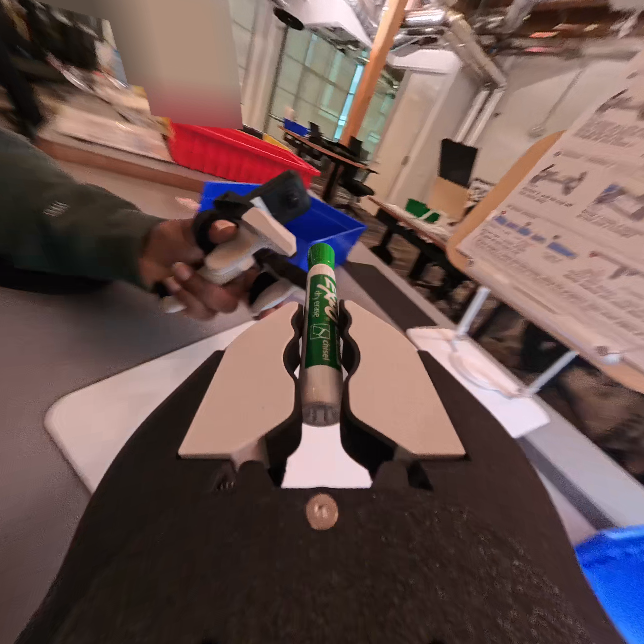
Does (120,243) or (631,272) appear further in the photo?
(631,272)

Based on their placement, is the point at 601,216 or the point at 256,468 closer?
the point at 256,468

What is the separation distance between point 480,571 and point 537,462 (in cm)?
43.4

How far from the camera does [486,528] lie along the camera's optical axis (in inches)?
1.87

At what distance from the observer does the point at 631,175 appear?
0.330 m

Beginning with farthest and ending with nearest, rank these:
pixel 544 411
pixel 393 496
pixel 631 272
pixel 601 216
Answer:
1. pixel 544 411
2. pixel 601 216
3. pixel 631 272
4. pixel 393 496

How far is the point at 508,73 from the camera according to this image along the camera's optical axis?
4059 mm

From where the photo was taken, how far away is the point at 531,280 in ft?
1.223

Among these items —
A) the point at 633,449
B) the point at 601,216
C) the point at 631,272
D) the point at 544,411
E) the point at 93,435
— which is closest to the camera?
the point at 93,435

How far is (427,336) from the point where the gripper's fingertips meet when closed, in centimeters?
43.3

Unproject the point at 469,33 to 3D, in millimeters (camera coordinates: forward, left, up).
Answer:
(3299, -1796, 3519)

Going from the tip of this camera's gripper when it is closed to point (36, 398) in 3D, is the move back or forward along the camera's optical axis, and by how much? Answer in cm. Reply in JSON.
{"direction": "forward", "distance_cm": 6.0}

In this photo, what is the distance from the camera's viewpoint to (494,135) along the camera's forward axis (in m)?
4.239

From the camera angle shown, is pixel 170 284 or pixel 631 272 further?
pixel 631 272

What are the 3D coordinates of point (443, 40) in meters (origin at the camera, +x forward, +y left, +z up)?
(3.471, -1.566, 3.622)

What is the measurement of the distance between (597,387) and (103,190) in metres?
3.878

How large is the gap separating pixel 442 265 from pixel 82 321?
6.372ft

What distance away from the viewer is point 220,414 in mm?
72

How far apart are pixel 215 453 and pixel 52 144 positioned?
77.2 cm

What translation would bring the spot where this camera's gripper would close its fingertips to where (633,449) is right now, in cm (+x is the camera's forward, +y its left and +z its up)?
(173.9, -217.4, -89.8)

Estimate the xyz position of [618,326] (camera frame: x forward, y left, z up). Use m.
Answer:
(0.308, -0.337, -0.005)

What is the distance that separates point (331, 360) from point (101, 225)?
27.7 cm

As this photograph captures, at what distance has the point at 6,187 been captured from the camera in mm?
246

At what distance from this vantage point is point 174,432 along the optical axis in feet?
0.221

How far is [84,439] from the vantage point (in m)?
0.195

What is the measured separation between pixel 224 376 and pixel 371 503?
5.4 centimetres

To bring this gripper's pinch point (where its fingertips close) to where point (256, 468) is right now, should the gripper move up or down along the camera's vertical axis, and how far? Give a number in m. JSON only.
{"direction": "down", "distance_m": 0.040}
